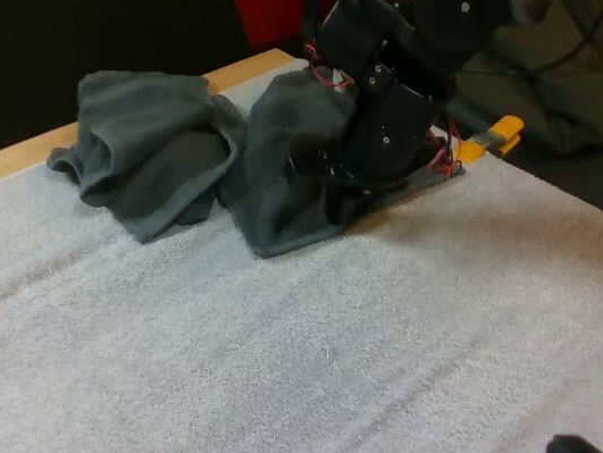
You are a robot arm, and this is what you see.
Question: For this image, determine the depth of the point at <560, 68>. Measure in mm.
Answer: Depth: 948 millimetres.

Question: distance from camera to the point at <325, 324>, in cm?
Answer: Somewhere near 48.3 centimetres.

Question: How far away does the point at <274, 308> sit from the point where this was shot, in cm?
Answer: That's 49.1 centimetres.

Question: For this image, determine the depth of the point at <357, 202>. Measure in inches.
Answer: It's 21.8 inches away.

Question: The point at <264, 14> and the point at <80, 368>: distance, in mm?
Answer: About 728 millimetres apart.

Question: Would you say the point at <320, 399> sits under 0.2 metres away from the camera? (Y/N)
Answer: N

